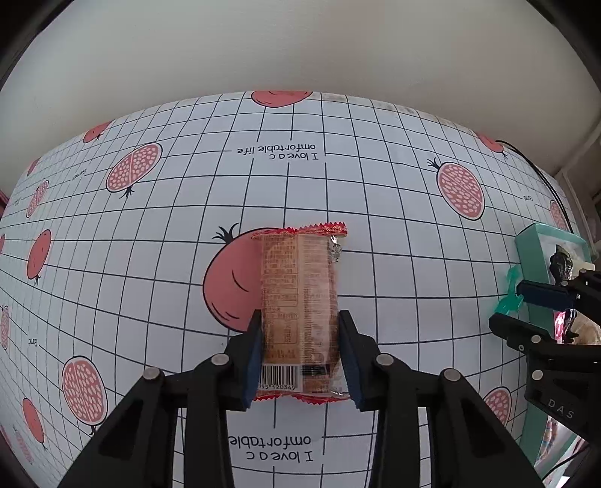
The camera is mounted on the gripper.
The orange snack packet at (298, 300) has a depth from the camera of 0.106 m.
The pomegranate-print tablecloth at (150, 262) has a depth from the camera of 0.139 m.
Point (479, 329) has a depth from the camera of 0.126 m.
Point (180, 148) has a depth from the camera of 0.179 m.
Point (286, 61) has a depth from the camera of 0.227 m.
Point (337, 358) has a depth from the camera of 0.097 m.
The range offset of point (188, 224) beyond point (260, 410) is 0.041 m.
